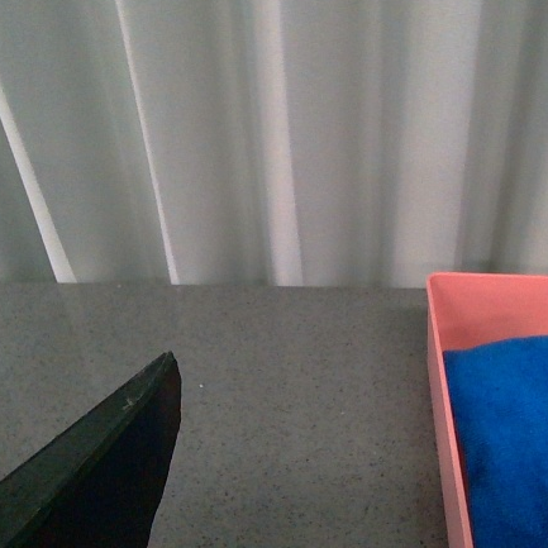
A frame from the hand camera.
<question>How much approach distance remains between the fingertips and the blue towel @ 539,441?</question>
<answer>16.0 centimetres</answer>
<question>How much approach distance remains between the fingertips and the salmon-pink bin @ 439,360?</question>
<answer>22.1 centimetres</answer>
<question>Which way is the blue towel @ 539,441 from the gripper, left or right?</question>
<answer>right</answer>
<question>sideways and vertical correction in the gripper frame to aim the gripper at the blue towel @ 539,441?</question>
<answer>right by 13.2 centimetres, then down by 22.0 centimetres</answer>
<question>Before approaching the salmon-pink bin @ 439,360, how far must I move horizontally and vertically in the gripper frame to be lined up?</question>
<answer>right by 7.0 centimetres, then down by 20.0 centimetres</answer>
